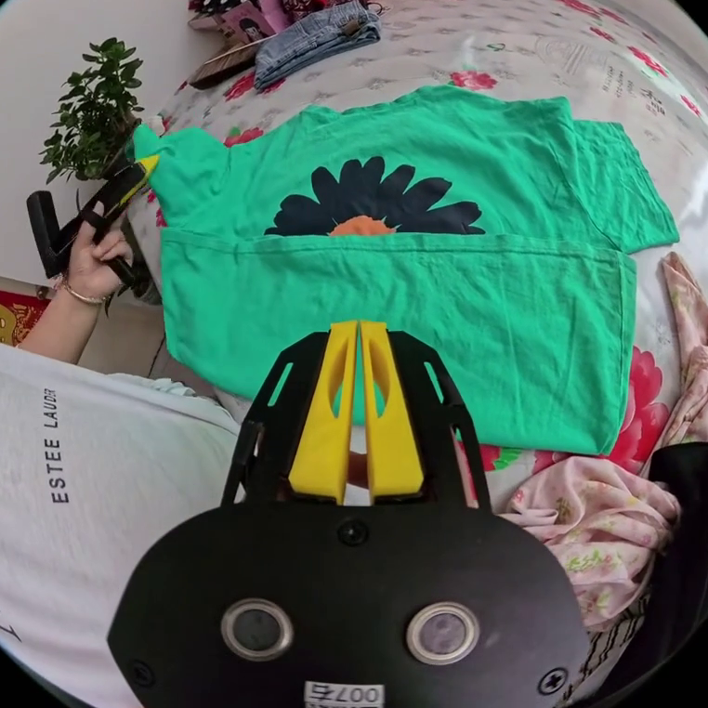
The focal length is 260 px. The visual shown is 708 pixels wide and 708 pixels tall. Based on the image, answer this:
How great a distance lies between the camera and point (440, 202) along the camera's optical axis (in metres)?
0.316

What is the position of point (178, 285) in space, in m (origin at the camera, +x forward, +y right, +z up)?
(0.455, -0.365, 0.136)

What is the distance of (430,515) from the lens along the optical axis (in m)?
0.050

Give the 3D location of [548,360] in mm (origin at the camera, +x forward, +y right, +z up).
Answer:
(270, 238, -12)

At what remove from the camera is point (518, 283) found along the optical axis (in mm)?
283

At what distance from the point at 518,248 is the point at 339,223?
0.851 ft

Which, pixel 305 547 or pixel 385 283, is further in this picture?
pixel 385 283

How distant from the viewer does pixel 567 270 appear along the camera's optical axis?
25.9 cm

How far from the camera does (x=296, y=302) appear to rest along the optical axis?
37.8 cm

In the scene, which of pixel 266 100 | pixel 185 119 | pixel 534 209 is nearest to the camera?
pixel 534 209

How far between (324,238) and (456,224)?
7.44 inches

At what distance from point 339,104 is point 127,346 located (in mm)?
2237

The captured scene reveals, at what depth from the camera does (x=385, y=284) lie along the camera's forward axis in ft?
1.104

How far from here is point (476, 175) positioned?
0.967 ft

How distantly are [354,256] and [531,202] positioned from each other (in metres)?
0.266

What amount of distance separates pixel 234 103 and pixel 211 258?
0.595 metres

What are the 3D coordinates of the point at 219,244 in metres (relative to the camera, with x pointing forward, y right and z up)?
(0.424, -0.254, 0.203)

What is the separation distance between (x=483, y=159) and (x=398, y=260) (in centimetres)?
20.8

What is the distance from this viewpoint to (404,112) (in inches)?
13.14

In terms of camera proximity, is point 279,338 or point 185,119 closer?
point 279,338

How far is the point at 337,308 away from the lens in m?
0.357

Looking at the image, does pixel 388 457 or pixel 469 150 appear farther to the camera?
pixel 469 150

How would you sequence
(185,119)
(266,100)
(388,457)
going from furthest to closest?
(185,119)
(266,100)
(388,457)
